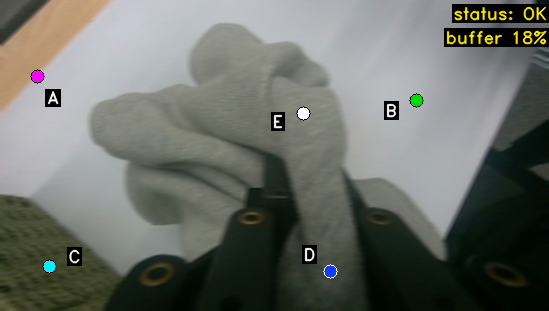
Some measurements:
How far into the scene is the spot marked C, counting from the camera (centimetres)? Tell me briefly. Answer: Looks like 22.9 cm.
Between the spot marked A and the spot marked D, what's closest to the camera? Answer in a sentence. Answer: I'd say the spot marked D.
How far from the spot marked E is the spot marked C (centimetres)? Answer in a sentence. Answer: That's roughly 26.1 cm.
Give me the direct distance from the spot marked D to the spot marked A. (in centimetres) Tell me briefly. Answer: About 43.7 cm apart.
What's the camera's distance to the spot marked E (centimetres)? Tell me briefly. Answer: Approximately 8.7 cm.
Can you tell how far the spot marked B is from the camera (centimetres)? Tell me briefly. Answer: Depth: 33.6 cm.
